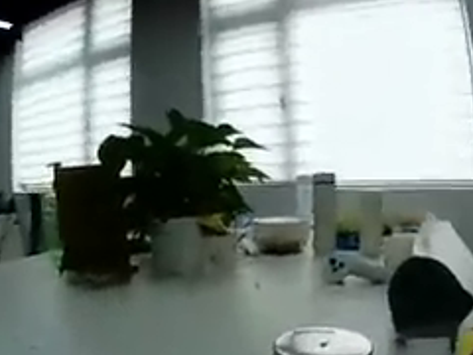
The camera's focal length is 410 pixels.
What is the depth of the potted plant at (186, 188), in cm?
92.9
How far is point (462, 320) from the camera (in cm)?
42.8
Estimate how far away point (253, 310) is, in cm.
65.8
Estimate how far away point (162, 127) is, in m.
2.988
